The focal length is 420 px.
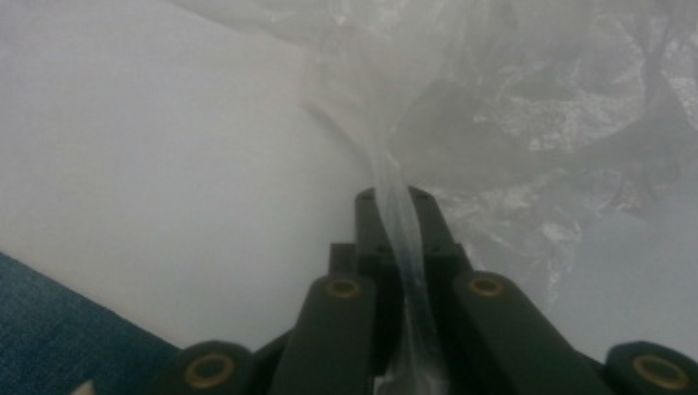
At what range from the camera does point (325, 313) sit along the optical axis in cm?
6.5

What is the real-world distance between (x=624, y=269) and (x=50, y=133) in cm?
17.4

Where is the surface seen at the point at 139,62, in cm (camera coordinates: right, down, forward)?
(-6.6, -4.2, 13.0)

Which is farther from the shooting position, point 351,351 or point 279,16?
point 279,16

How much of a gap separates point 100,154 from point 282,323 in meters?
0.075

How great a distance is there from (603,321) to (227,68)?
13.1 cm

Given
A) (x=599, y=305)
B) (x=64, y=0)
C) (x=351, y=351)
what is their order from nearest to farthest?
1. (x=351, y=351)
2. (x=599, y=305)
3. (x=64, y=0)

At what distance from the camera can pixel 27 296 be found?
0.390ft

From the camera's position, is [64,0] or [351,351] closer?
[351,351]

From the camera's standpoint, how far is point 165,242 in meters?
0.120

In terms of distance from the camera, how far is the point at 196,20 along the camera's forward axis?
13.1cm

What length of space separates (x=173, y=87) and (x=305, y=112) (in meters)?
0.042

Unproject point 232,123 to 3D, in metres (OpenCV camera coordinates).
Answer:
(-0.035, -0.022, 0.125)

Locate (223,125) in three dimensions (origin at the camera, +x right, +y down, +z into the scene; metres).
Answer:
(-0.038, -0.022, 0.125)

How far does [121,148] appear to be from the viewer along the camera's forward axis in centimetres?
12.6

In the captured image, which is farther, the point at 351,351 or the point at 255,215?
the point at 255,215

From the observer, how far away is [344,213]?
114 millimetres

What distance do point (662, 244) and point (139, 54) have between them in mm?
166

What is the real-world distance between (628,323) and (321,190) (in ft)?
0.300

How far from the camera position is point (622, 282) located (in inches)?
4.52

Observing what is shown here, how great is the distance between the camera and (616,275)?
0.381 ft

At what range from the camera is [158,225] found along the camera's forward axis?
0.398 feet

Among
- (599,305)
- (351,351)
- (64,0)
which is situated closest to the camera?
(351,351)
